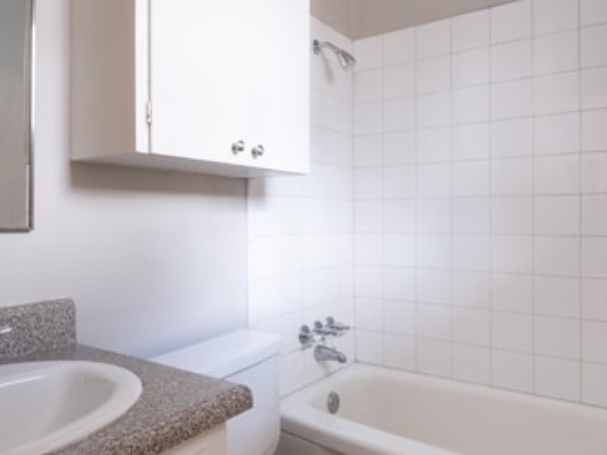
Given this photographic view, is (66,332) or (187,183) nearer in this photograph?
(66,332)

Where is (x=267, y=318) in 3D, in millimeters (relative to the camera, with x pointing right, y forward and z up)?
(-154, 1873, -350)

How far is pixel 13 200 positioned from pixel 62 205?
4.7 inches

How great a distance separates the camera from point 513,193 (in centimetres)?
207

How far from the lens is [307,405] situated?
191cm

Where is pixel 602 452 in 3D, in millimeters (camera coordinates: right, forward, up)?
(1059, 1873, -806)

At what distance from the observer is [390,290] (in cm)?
235

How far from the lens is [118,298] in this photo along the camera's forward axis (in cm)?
128

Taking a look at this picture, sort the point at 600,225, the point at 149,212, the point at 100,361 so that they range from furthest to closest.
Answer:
the point at 600,225 > the point at 149,212 > the point at 100,361

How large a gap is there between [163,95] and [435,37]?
157cm

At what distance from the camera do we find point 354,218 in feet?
8.06

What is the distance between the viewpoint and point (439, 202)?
2.23m

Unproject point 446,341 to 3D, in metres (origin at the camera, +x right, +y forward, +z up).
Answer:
(0.62, 2.23, -0.50)

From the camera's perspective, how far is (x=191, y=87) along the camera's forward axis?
1.14 meters

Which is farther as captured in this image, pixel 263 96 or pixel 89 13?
pixel 263 96

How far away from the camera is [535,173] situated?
203 cm

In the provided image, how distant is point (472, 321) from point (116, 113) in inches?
68.1

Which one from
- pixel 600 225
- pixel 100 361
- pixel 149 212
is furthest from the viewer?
pixel 600 225

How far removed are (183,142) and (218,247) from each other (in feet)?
1.88

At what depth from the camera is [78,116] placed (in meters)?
1.14

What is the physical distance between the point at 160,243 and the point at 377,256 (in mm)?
1248

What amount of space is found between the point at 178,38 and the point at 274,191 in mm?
897

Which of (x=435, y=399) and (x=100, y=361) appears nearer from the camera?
(x=100, y=361)
